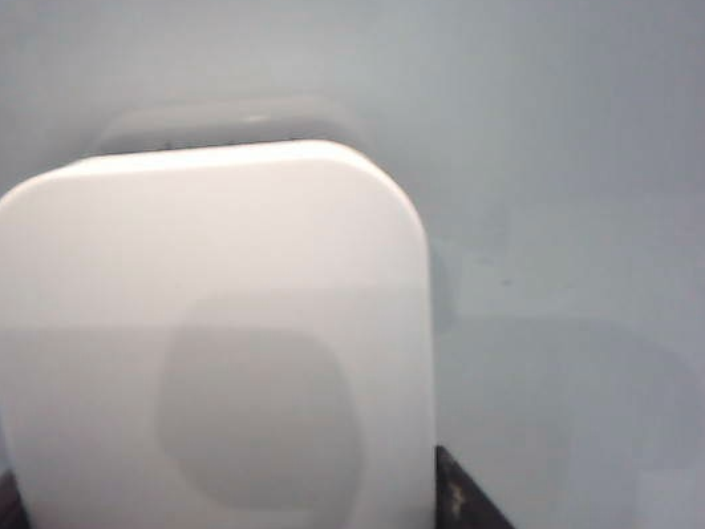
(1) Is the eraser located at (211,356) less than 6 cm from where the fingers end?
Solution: yes
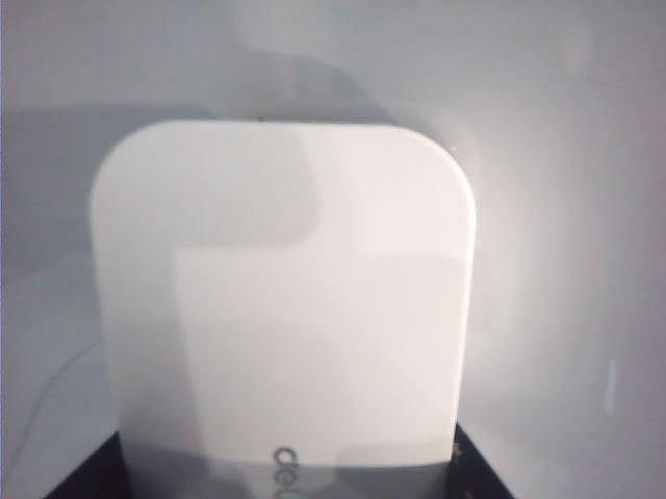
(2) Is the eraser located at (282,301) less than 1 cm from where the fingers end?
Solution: no
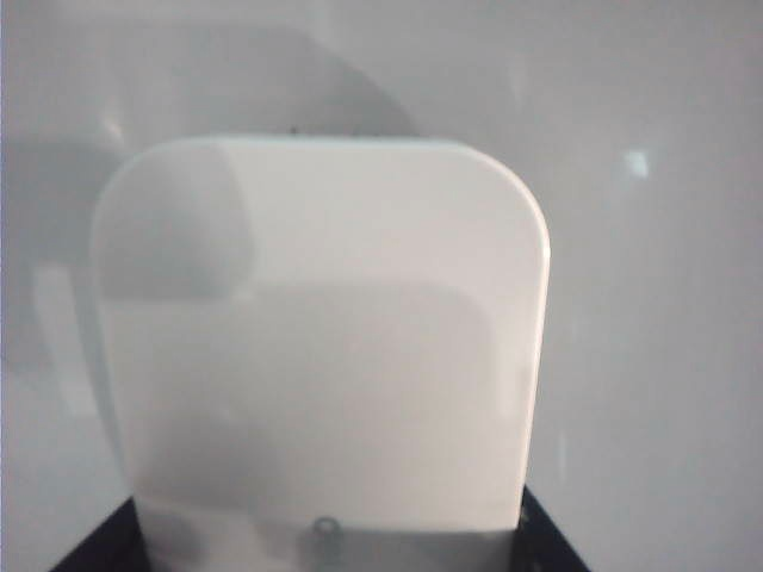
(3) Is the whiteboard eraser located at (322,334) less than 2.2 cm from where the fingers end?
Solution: no
